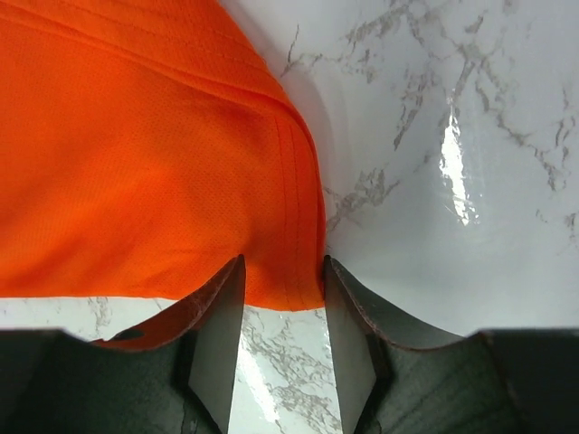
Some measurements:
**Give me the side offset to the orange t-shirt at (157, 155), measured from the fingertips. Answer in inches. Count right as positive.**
-2.0

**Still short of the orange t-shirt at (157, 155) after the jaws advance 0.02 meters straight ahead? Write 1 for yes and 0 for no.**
1

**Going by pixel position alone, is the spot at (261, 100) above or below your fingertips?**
above

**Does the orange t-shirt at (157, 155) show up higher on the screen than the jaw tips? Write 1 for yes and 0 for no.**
1

